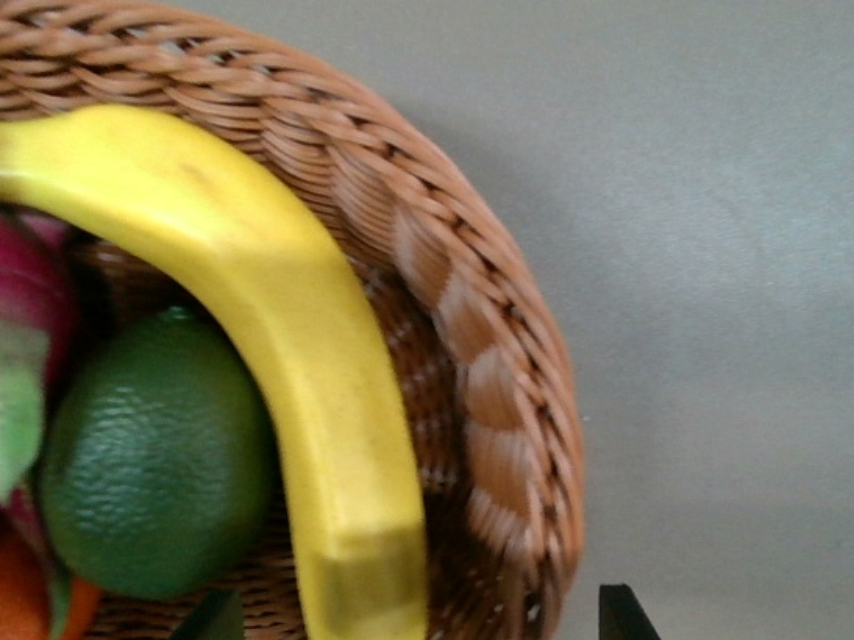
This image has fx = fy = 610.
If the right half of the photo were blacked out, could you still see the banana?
Yes.
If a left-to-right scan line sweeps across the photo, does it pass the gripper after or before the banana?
After.
